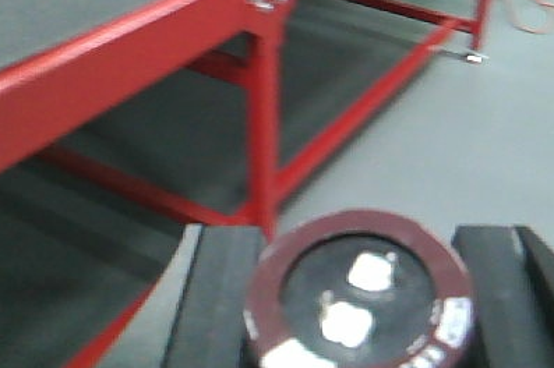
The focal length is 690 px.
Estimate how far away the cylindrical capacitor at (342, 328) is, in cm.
9.2
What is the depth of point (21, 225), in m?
1.700
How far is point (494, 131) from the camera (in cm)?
220.1
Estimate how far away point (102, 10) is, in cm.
84.8
